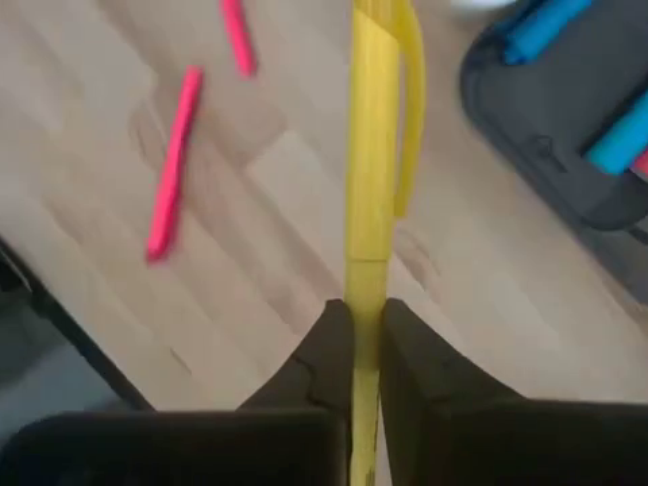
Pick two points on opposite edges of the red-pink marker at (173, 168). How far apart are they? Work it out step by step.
True size ≈ 13.0 cm
Opposite edges: (157, 259), (193, 67)
Size in the image = √((193 - 157)² + (259 - 67)²) = 195 px
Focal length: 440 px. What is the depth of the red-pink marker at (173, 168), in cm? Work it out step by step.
Distance = focal length × true size / size in the image = 440 × 13.0 / 195 = 29.3 cm
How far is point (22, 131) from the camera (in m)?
0.315
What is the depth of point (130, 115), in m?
0.291
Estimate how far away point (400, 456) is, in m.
0.075
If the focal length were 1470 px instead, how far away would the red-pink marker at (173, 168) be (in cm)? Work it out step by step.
Distance = focal length × true size / size in the image = 1470 × 13.0 / 195 = 98.0 cm
